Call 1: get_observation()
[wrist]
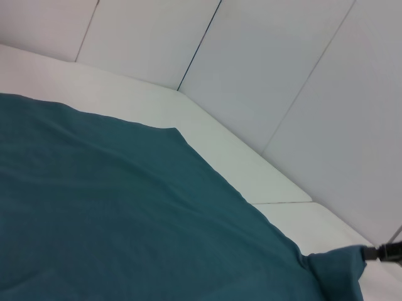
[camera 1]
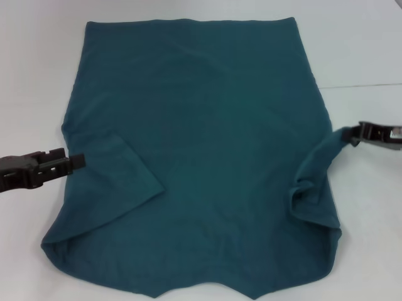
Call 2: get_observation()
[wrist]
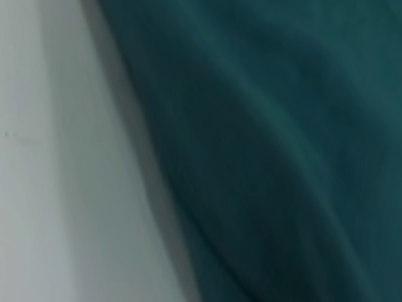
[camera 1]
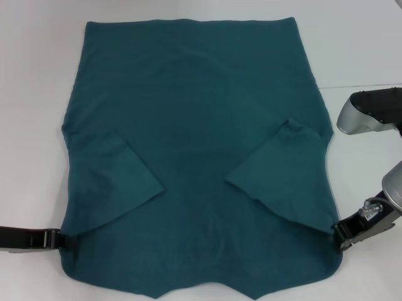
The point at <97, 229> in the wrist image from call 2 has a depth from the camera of twenty centimetres.
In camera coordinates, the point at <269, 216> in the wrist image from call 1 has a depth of seventy centimetres.
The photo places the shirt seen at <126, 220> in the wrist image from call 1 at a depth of forty-eight centimetres.
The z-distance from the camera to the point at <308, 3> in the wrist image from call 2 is twenty-six centimetres.
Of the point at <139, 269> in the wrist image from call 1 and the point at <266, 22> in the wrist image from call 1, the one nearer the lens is the point at <139, 269> in the wrist image from call 1.
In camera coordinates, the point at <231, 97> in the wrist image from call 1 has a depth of one hundred thirteen centimetres.
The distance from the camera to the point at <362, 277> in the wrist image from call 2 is twenty-three centimetres.
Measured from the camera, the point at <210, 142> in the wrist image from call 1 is ninety-four centimetres away.
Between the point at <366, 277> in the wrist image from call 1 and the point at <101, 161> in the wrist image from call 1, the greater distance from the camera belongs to the point at <366, 277> in the wrist image from call 1.
